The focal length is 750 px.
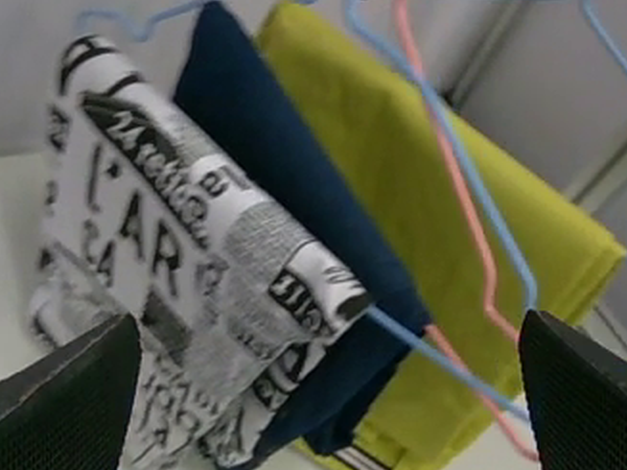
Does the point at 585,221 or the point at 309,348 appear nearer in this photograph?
the point at 309,348

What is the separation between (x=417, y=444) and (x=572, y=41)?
56.2cm

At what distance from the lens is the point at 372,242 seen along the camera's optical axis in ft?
1.30

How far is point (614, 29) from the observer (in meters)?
0.85

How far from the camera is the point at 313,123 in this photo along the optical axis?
555 millimetres

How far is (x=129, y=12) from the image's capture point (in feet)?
2.26

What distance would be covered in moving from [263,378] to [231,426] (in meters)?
0.07

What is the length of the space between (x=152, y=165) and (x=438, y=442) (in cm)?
31.4

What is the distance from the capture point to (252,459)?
21.31 inches

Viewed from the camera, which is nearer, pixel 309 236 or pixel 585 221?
pixel 309 236

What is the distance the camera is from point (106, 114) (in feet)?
1.43

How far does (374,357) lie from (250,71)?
0.19 meters

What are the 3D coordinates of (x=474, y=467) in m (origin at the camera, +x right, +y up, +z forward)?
(0.149, -0.214, 0.685)

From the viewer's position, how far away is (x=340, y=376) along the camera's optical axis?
1.410ft

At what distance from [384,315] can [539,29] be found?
26.62 inches

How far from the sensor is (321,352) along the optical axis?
41.1 centimetres

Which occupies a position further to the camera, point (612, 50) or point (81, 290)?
point (612, 50)

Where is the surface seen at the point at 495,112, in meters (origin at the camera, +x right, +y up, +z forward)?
(0.252, 0.169, 1.028)

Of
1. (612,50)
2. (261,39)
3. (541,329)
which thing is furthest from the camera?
(612,50)

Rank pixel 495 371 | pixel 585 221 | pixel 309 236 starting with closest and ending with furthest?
1. pixel 309 236
2. pixel 585 221
3. pixel 495 371

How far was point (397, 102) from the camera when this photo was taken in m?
0.51

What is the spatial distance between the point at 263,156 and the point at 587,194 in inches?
18.25

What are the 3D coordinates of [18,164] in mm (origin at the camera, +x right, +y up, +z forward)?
(-286, 69, 734)
